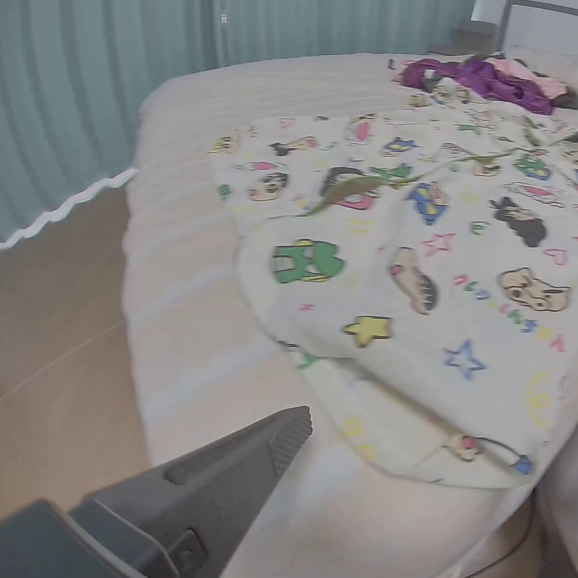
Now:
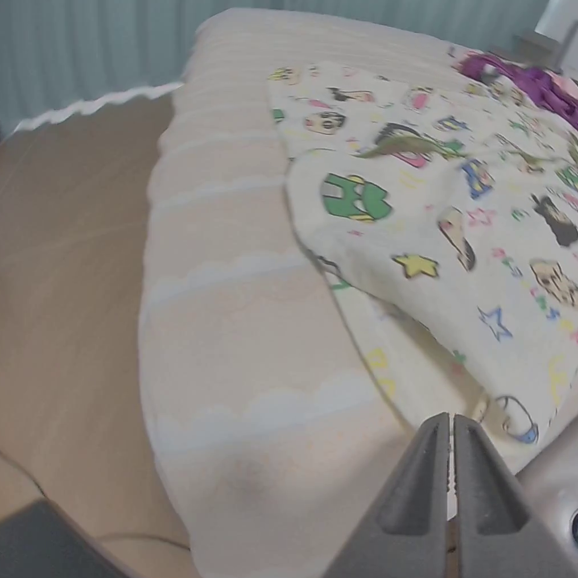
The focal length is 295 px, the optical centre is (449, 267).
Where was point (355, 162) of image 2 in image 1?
[301, 224]
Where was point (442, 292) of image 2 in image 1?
[399, 350]
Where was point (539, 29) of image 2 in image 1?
[474, 16]
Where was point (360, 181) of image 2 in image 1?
[308, 243]
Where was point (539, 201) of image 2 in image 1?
[498, 205]
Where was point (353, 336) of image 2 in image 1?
[329, 411]
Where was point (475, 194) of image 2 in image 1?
[430, 219]
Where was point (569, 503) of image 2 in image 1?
out of view
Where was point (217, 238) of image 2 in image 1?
[189, 342]
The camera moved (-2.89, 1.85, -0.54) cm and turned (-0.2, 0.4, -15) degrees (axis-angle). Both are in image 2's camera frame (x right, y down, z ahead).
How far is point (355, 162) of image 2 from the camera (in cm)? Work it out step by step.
Match in image 1: (301, 224)
Lens distortion: too large to triangulate
Depth ≈ 20.8 cm
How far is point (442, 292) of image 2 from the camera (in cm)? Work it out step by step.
Match in image 1: (399, 350)
Lens distortion: small
With the camera's turn undone = (399, 350) rotated by (0.2, -0.4, 15) degrees = (377, 333)
Parallax in x = 377 - 442 = -65 px
Pixels from centre = 377 - 449 = -72 px
Depth = (focal length × move right - pixels from centre × move ahead) / parallax = (295 × (-2.89) - (-72) × (-0.54)) / (-65) = (-852.55 - 38.88) / (-65) = -891.43 / (-65) = 13.7 cm
